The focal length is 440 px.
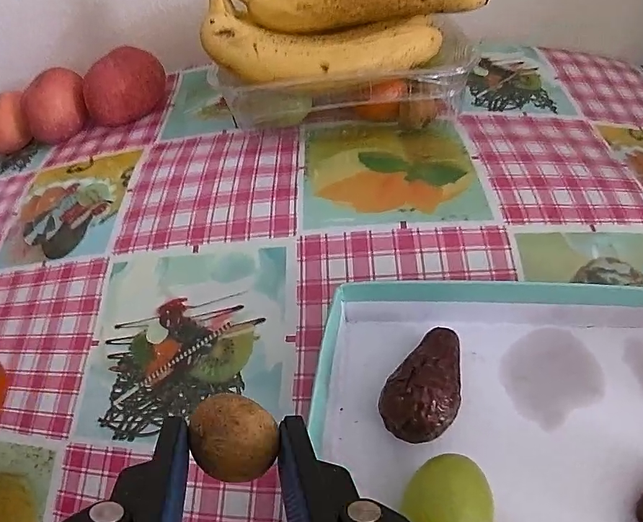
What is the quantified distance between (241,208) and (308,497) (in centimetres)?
21.4

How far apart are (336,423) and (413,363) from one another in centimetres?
4.4

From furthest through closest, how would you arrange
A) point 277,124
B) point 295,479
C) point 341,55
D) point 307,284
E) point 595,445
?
point 277,124, point 341,55, point 307,284, point 595,445, point 295,479

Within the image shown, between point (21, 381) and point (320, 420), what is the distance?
18.9 cm

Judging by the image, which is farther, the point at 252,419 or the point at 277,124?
the point at 277,124

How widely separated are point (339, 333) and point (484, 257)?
0.091m

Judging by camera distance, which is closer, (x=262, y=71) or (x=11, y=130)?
(x=262, y=71)

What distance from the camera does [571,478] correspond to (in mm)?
160

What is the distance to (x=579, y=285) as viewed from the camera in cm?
18.8

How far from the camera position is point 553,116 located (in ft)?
1.025

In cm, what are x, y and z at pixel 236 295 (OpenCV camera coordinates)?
(-4.6, 1.9, 23.7)

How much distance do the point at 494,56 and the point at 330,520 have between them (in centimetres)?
41.4

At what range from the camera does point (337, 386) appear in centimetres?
19.9

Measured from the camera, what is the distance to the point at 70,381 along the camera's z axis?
0.707ft

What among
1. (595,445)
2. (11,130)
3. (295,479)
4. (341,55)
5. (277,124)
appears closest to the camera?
(295,479)

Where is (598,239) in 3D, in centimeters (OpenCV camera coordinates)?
(16.9, -1.8, 22.9)

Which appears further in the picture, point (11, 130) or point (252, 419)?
point (11, 130)

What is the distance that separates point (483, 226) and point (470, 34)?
0.832 ft

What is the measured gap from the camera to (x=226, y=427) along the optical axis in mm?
100

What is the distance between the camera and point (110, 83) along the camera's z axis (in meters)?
0.329

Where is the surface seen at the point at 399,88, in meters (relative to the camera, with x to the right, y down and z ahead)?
(0.053, -0.110, 0.266)

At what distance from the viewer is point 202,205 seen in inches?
10.87

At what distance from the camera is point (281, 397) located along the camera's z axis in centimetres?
20.1
